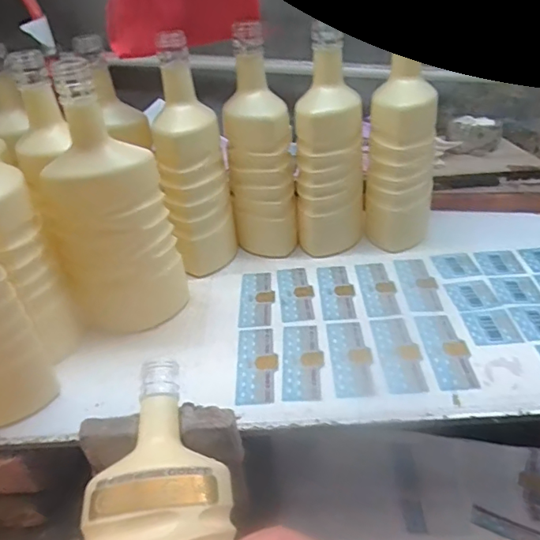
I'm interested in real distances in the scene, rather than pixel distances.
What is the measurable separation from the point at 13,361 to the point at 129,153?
0.681 feet

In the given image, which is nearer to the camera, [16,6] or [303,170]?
[303,170]

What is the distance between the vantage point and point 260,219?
0.603 m

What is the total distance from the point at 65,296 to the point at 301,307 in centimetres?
24.5

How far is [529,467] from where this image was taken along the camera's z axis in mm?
436

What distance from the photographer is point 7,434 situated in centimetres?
42.8

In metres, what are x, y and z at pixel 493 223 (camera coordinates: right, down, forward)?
(0.281, -0.058, 0.634)

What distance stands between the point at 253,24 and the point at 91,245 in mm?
280

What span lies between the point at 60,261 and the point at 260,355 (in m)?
0.220

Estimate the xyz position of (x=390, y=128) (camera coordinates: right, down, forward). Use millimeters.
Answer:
(126, -149, 528)

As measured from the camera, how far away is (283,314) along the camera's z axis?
526 millimetres

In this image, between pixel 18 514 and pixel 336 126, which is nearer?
pixel 18 514

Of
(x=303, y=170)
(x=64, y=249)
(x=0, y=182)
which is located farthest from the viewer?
(x=303, y=170)

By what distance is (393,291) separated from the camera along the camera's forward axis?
0.543 meters

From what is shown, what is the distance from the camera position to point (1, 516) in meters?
0.474

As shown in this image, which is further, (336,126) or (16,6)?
(16,6)

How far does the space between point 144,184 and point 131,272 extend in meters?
0.088

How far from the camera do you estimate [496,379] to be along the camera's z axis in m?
0.424

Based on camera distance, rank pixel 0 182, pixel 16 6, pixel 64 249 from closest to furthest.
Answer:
pixel 0 182 < pixel 64 249 < pixel 16 6

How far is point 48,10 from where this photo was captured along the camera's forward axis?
2.587ft

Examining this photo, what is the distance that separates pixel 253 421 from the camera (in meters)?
0.415

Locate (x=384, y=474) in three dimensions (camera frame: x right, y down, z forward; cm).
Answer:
(10.7, 19.1, 47.0)

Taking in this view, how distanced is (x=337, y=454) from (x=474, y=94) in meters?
0.729
